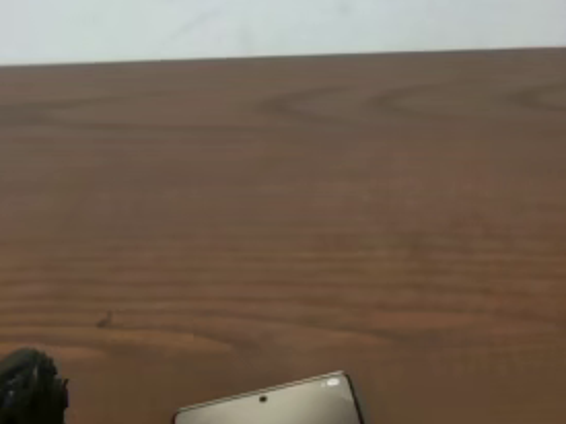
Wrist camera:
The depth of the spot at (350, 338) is 32.4 centimeters.
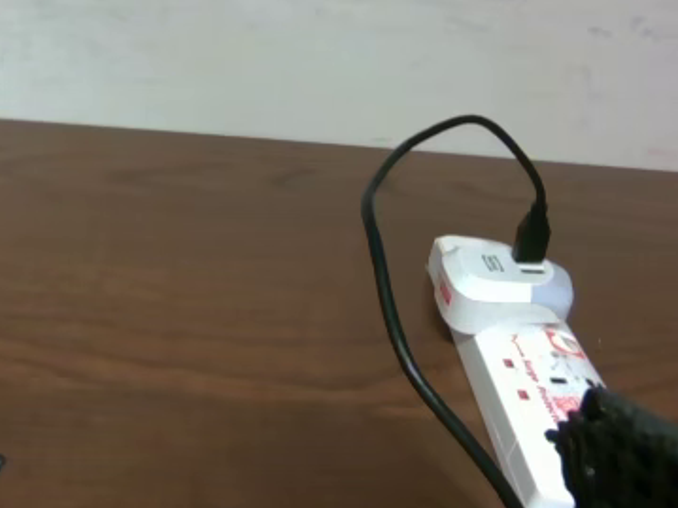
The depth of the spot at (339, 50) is 56.5 centimeters.
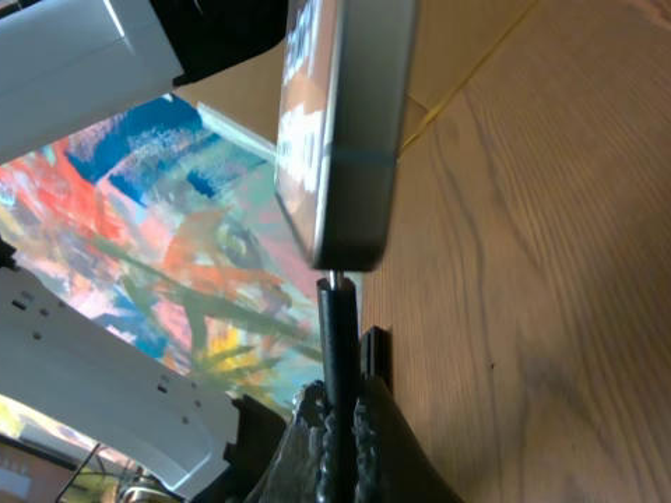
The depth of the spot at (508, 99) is 55.4 centimeters.
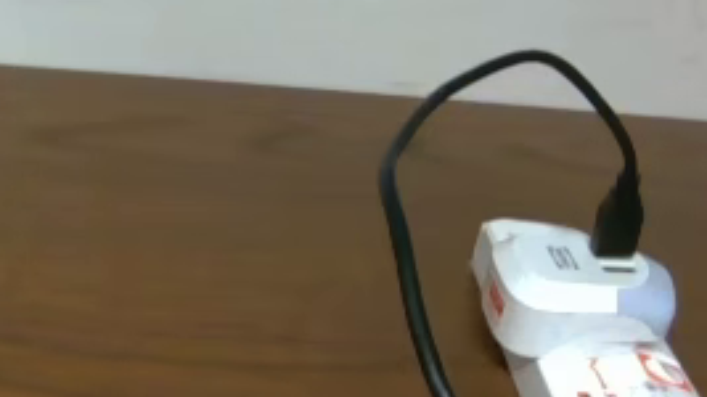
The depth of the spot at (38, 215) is 42.3 centimeters.
